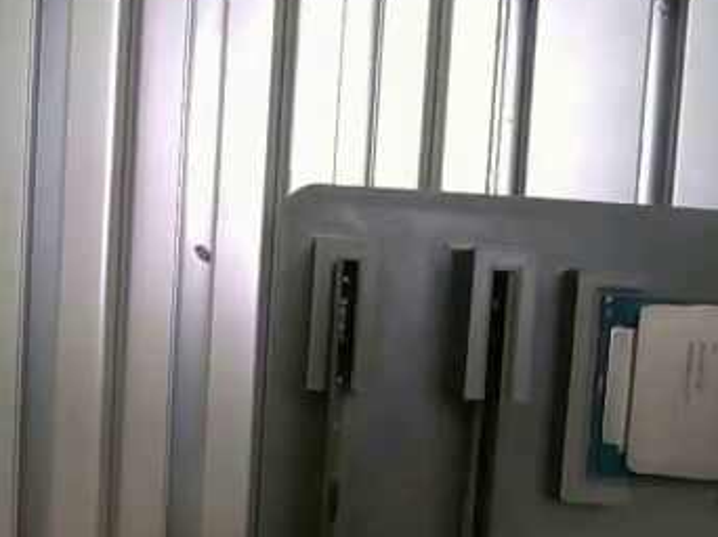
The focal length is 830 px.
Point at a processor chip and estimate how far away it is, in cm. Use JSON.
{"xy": [700, 384], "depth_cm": 19.9}
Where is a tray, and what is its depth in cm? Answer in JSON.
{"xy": [427, 244], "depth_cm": 21.0}
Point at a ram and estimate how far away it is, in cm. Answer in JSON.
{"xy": [479, 466], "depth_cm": 20.2}
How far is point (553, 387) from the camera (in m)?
0.211
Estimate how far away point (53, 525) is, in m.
0.222
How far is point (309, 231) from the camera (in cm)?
21.1
